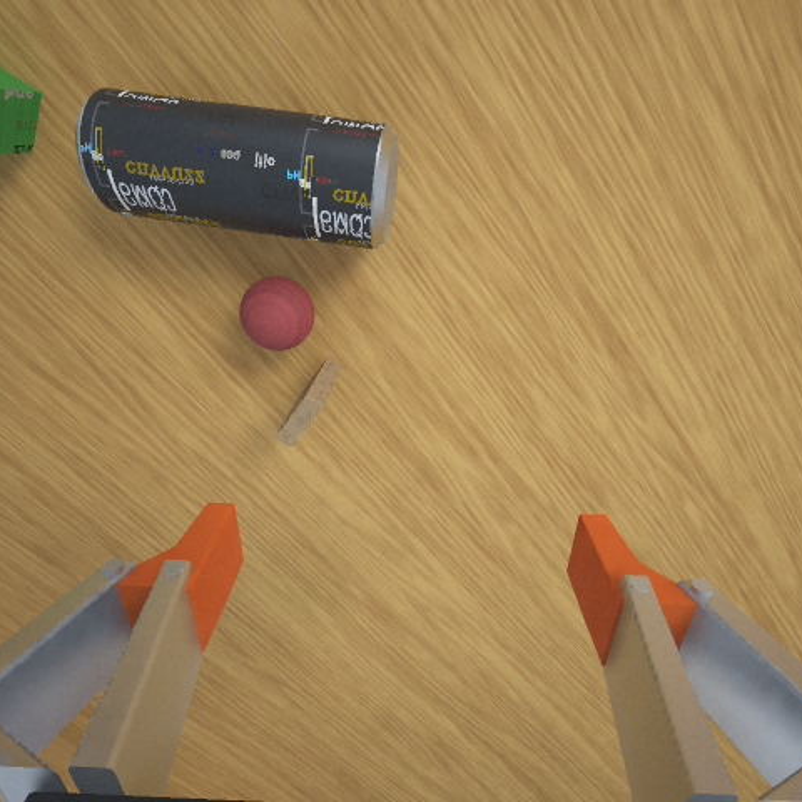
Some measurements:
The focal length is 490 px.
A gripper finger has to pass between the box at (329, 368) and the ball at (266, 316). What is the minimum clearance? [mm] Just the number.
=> 19
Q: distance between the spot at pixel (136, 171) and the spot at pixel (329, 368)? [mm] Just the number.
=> 132
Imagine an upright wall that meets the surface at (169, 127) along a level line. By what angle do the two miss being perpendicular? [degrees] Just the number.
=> 35
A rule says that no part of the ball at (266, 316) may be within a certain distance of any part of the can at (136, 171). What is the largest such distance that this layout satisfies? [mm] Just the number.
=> 24
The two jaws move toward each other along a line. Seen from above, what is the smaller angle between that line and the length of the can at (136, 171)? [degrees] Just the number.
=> 6
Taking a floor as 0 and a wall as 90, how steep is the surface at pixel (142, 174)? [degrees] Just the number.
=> 8
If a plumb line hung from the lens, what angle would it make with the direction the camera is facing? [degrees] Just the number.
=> 29
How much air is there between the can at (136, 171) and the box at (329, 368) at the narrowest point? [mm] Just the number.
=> 73
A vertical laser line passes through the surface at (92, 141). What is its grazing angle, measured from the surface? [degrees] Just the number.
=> 76
